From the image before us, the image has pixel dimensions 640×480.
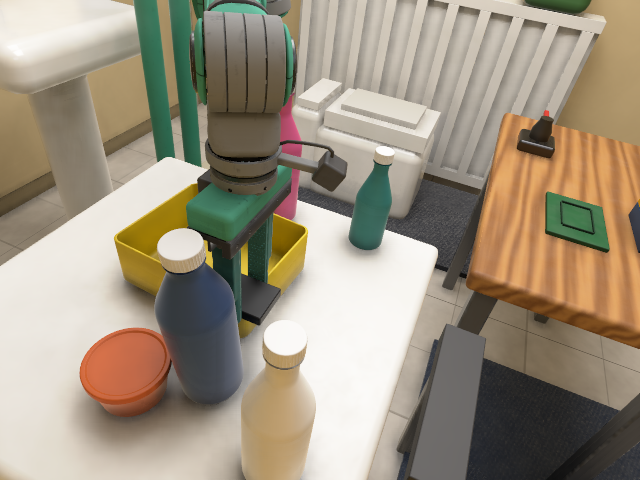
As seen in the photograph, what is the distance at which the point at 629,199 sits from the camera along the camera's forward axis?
3.674 feet

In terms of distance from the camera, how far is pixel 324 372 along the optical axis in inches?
22.16

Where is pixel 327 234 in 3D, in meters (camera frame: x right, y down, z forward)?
(0.013, -0.010, 0.779)

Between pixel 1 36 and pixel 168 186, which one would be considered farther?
pixel 1 36

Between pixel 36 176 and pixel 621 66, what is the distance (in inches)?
113.63

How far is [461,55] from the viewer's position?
2.190m

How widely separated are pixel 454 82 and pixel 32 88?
1908 millimetres

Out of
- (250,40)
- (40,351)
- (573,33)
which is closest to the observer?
(250,40)

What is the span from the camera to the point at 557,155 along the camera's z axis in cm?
127.2

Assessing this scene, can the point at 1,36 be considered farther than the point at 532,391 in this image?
No

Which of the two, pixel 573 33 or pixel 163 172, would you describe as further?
pixel 573 33

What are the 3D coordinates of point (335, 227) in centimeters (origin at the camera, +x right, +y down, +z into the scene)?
(2.8, -2.3, 79.8)

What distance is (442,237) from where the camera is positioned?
2174 mm

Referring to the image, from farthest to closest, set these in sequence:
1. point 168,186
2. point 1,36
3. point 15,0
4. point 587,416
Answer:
point 587,416 > point 15,0 > point 1,36 > point 168,186

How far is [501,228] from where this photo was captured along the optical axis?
95.8 centimetres

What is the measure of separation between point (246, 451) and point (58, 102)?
1.322 m

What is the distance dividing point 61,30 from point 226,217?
1094mm

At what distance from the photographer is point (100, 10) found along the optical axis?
4.232ft

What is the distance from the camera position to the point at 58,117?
4.429ft

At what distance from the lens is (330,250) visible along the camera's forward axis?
747 mm

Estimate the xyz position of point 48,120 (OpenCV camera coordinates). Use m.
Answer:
(-0.845, -0.372, 1.353)

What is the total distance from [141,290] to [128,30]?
1003 mm

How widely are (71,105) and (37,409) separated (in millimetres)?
1148
